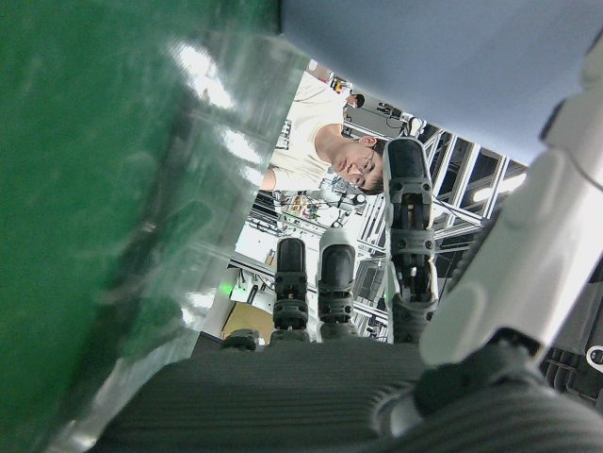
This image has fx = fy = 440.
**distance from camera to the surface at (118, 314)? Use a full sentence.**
In camera coordinates, the surface at (118, 314) has a depth of 11.4cm.

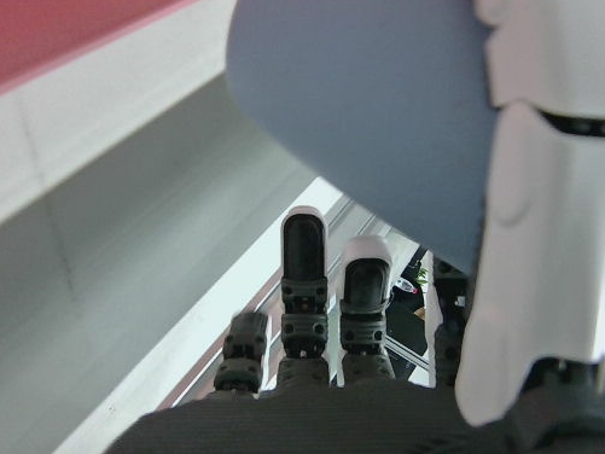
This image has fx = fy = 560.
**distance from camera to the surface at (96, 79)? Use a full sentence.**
In camera coordinates, the surface at (96, 79) has a depth of 38.8cm.

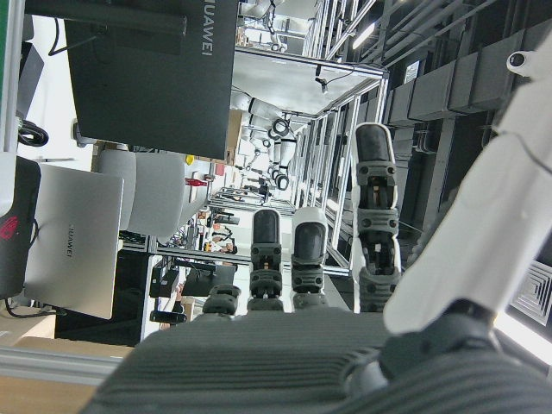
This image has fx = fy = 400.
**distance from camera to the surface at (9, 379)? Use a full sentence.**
In camera coordinates, the surface at (9, 379) has a depth of 55.2cm.

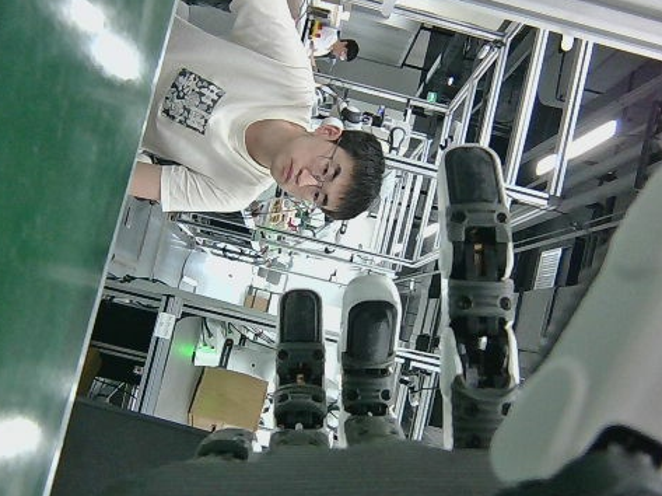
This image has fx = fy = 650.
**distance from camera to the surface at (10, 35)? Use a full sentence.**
In camera coordinates, the surface at (10, 35) has a depth of 12.0cm.

